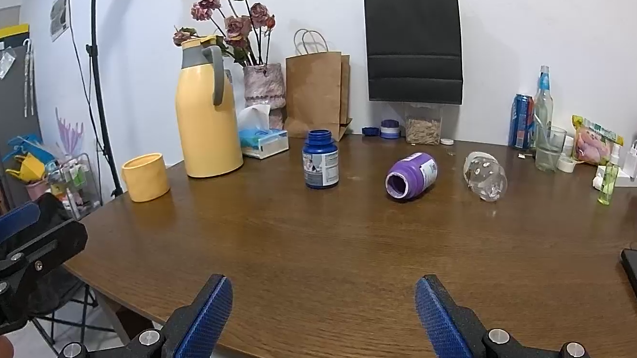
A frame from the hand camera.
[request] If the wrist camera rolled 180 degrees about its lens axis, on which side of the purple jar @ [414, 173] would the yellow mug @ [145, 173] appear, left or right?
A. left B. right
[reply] B.
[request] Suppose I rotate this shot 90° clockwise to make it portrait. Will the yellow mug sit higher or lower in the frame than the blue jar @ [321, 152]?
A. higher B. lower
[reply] A.
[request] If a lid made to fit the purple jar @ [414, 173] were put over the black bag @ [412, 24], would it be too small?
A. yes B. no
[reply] A.
